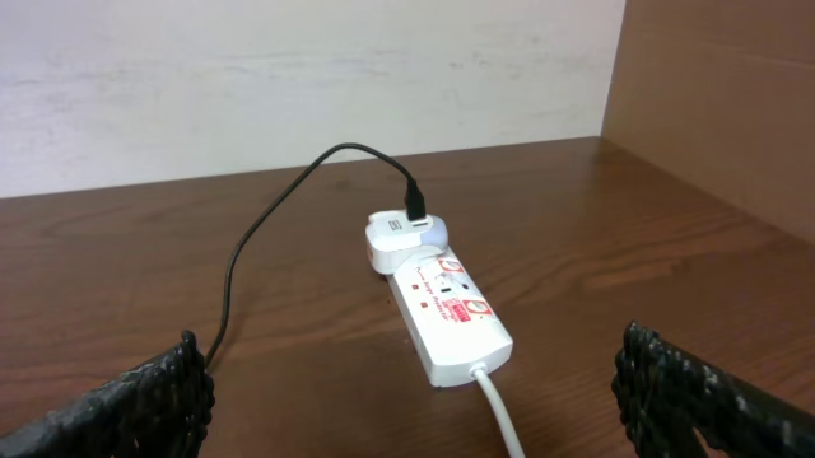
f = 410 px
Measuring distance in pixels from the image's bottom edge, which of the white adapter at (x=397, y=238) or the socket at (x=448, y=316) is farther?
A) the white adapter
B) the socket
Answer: A) the white adapter
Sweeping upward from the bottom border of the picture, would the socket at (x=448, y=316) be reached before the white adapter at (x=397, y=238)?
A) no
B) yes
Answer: B) yes
